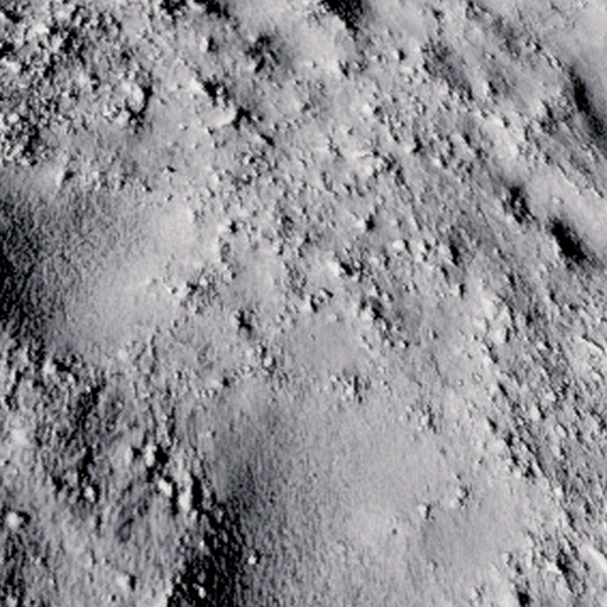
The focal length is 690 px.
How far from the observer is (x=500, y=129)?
173 inches

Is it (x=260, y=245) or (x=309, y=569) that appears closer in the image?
(x=309, y=569)

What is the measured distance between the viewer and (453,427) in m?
3.23

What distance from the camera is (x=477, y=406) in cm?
332

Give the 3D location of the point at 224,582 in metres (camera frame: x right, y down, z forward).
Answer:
(-0.27, 0.97, 2.65)

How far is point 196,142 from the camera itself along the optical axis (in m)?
3.57

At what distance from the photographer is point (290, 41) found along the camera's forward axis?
4.20m

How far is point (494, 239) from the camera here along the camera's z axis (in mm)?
3900

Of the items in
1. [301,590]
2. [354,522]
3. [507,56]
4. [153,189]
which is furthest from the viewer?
[507,56]

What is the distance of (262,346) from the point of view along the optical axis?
313cm

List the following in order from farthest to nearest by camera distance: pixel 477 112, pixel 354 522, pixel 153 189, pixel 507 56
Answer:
pixel 507 56
pixel 477 112
pixel 153 189
pixel 354 522

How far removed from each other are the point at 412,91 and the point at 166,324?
236cm

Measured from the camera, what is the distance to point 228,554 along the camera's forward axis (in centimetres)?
270

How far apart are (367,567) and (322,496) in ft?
1.01

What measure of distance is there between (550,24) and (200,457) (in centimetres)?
442

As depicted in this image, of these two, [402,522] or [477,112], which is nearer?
[402,522]

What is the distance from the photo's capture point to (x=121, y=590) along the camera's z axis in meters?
2.54

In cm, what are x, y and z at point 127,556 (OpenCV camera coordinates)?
(-61, 86, 259)

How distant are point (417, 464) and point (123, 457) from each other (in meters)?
1.23

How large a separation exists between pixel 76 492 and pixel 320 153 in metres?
2.12

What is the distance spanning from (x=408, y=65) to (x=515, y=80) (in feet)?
2.83

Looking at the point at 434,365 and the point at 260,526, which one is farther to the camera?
the point at 434,365

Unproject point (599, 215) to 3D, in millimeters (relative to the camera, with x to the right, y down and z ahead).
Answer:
(1894, -572, 4241)
